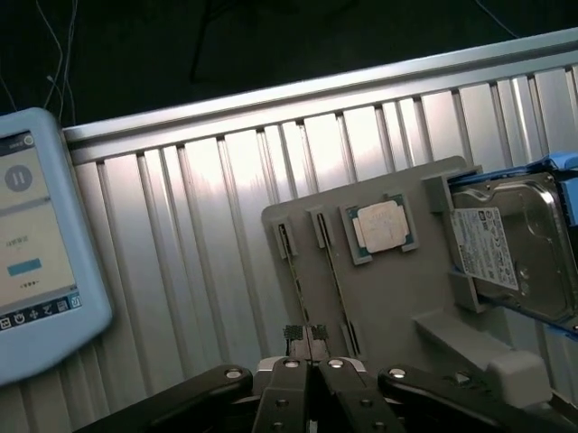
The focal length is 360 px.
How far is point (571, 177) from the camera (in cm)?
19.9
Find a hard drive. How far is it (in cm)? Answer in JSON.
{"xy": [510, 244], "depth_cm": 24.8}
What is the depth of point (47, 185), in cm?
31.4
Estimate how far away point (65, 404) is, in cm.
34.6
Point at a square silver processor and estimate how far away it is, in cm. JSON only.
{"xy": [381, 225], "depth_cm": 33.2}
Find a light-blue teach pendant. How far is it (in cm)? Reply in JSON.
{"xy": [36, 244], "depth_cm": 31.4}
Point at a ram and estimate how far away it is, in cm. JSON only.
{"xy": [336, 280], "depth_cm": 33.0}
